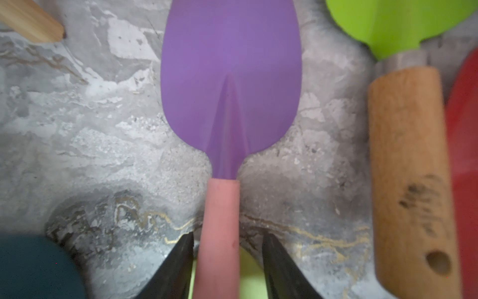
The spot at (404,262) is 3.2cm above the table.
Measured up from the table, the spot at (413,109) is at 2.3cm.
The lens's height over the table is 9.5cm.
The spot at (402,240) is 3.0cm above the table.
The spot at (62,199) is 0.0cm above the table.
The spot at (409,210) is 3.0cm above the table.
